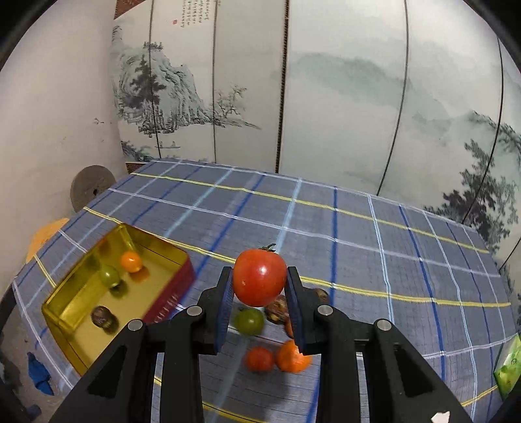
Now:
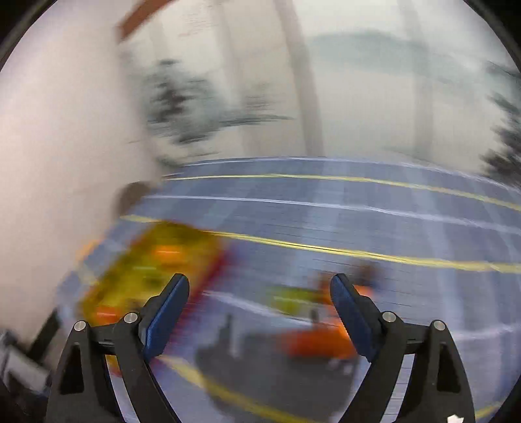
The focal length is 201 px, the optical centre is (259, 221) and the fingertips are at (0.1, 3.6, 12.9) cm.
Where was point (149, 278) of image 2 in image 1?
[114, 286]
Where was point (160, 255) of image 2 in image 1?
[127, 264]
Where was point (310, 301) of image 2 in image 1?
[268, 321]
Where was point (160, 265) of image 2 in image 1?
[126, 274]
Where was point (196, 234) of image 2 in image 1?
[165, 247]
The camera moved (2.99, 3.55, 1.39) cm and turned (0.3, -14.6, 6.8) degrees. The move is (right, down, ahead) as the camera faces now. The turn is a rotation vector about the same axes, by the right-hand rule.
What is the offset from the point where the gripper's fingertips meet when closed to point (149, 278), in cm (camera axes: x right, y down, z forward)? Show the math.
In image 1: (114, 286)
Lens distortion: too large to triangulate
Depth ≈ 28.5 cm
Right of the camera ≈ -17.9 cm
Down from the camera ≈ 9.4 cm
Offset = (right, down, depth) − fingertips = (-17.9, 9.4, 28.5) − (0.1, 3.6, 12.9) = (-18.0, 5.8, 15.6) cm
If I closed now, would that point be between the fingertips? no
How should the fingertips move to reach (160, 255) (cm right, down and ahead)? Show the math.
In image 1: (127, 264)
Lens distortion: too large to triangulate
Depth ≈ 29.7 cm
Right of the camera ≈ -16.2 cm
Down from the camera ≈ 5.7 cm
Offset = (right, down, depth) − fingertips = (-16.2, 5.7, 29.7) − (0.1, 3.6, 12.9) = (-16.3, 2.1, 16.8) cm
If I closed now, would that point be between the fingertips? no
